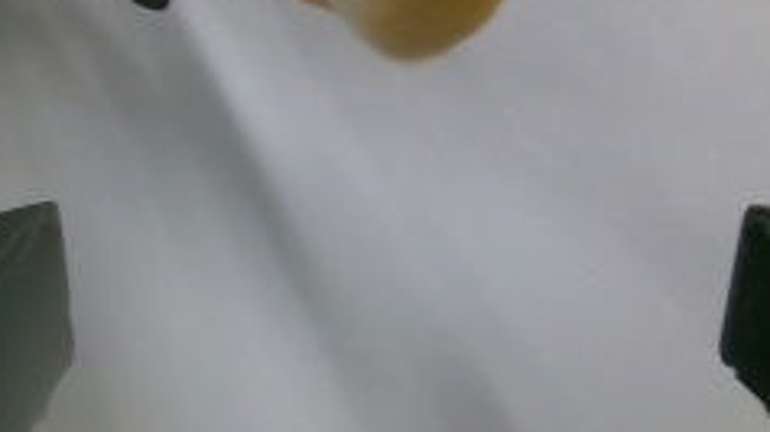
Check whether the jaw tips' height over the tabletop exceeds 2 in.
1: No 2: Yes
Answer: 2
